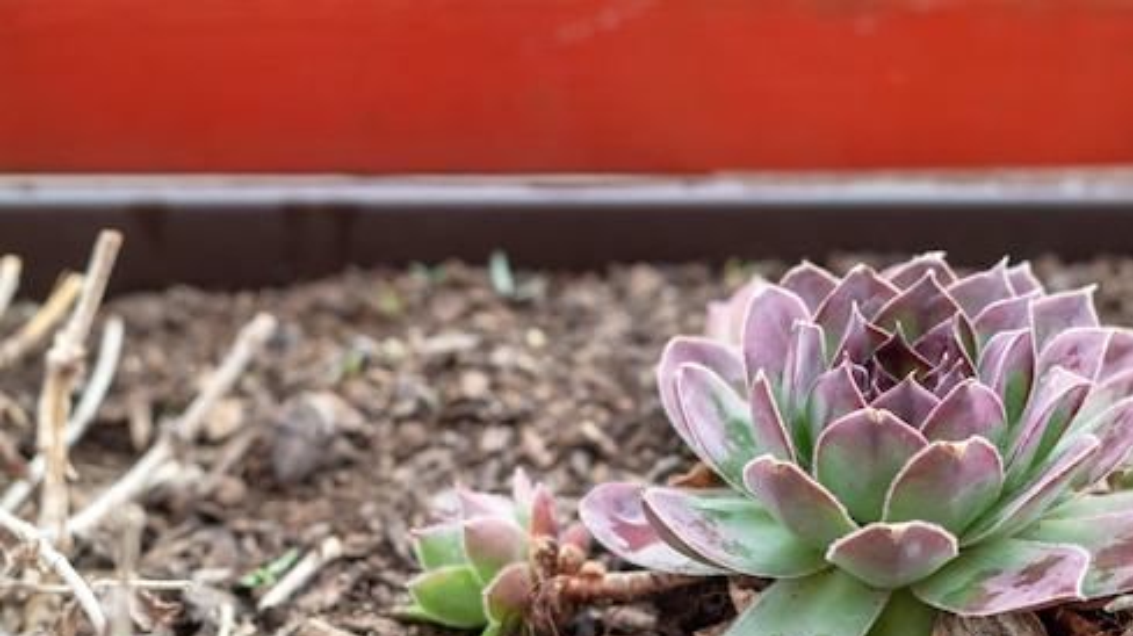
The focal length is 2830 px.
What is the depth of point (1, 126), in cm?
61.5
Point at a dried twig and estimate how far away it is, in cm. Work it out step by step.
Pixel: (61, 388)
Opposite edges: (42, 532), (105, 230)
Size in the image = √((105 - 42)² + (532 - 230)²) = 309 px
True size ≈ 5.3 cm
Depth = focal length · true size / size in the image = 2830 · 5.3 / 309 = 48.5 cm
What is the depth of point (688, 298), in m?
0.550
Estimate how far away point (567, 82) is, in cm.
61.6
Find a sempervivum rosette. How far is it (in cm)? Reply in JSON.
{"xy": [906, 483], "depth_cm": 39.5}
